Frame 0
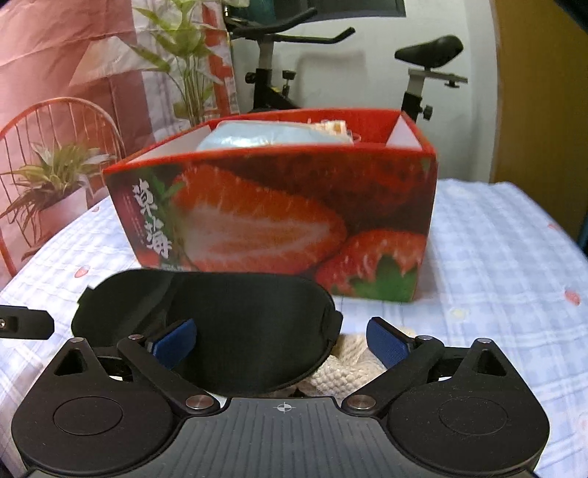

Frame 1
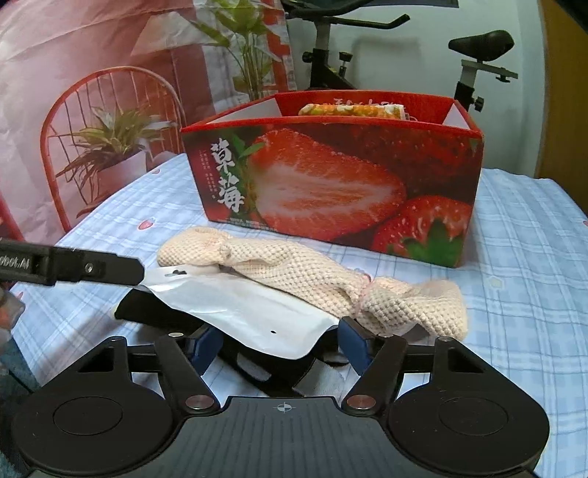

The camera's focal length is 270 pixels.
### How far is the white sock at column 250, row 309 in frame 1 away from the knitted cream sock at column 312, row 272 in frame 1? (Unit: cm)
5.2

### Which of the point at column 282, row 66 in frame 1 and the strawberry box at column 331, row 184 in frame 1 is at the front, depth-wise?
strawberry box at column 331, row 184 in frame 1

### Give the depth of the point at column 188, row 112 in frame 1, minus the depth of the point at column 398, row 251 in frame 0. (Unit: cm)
49.4

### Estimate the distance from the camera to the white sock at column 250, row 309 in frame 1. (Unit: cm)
15.7

